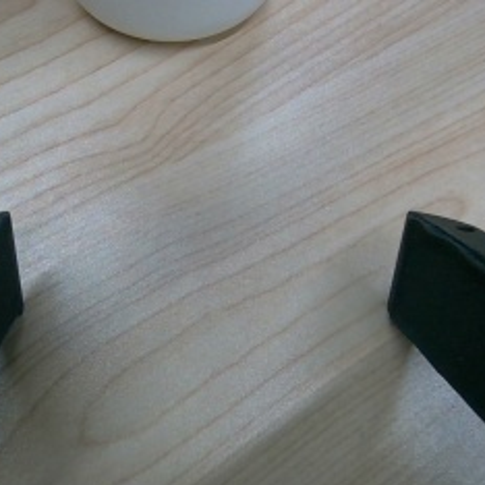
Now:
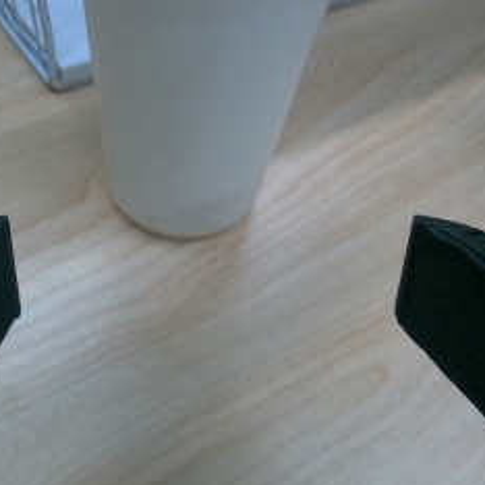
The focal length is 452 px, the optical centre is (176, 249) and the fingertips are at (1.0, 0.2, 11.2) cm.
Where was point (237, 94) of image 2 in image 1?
out of view
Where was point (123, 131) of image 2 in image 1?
out of view
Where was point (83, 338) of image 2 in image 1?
[38, 176]
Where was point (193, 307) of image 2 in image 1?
[189, 131]
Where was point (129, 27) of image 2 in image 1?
out of view
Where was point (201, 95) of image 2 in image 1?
out of view
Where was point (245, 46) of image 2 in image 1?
out of view
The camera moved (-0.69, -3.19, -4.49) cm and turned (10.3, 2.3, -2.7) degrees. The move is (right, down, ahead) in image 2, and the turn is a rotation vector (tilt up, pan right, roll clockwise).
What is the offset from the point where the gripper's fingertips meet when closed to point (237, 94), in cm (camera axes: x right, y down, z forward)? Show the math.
Match in image 1: out of view, so can't triangulate
Depth ≈ 13.3 cm
Right of the camera = (x − centre x) × depth ÷ focal length = (237 − 176) × 13.3 ÷ 452 = 1.8 cm
Down from the camera = (y − centre y) × depth ÷ focal length = (94 − 249) × 13.3 ÷ 452 = -4.6 cm
From the fingertips = (right, down, depth) − fingertips = (1.8, -4.6, 13.3) − (1.0, 0.2, 11.2) = (0.8, -4.8, 2.1) cm
Between the fingers? no
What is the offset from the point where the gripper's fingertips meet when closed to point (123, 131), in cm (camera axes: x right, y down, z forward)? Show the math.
Match in image 1: out of view, so can't triangulate
Depth ≈ 15.3 cm
Right of the camera = (x − centre x) × depth ÷ focal length = (123 − 176) × 15.3 ÷ 452 = -1.8 cm
Down from the camera = (y − centre y) × depth ÷ focal length = (131 − 249) × 15.3 ÷ 452 = -4.0 cm
From the fingertips = (right, down, depth) − fingertips = (-1.8, -4.0, 15.3) − (1.0, 0.2, 11.2) = (-2.8, -4.2, 4.1) cm
Between the fingers? no
